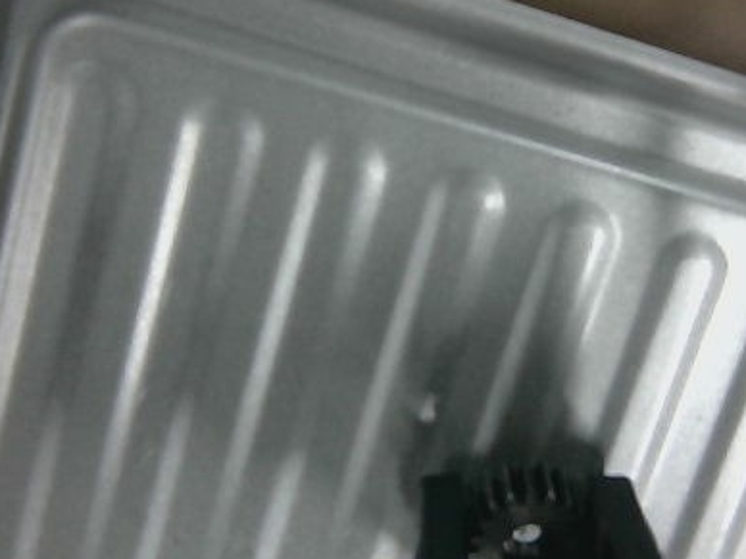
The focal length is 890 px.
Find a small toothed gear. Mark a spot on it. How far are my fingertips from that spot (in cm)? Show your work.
Where the fingertips would meet: pixel (525, 533), depth ≈ 16.0 cm
Small toothed gear: pixel (529, 538), depth ≈ 14.1 cm
Forward = object depth - fingertip depth = 14.1 - 16.0 = -1.9 cm
Right of the fingertips ≈ -0.1 cm
Down from the fingertips ≈ -0.6 cm
Straight-line distance = √(forward² + right² + down²) = √((-1.9)² + (-0.1)² + (-0.6)²) = 2.0 cm
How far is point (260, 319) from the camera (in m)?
0.15
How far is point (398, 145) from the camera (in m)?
0.14
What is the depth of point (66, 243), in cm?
14.2
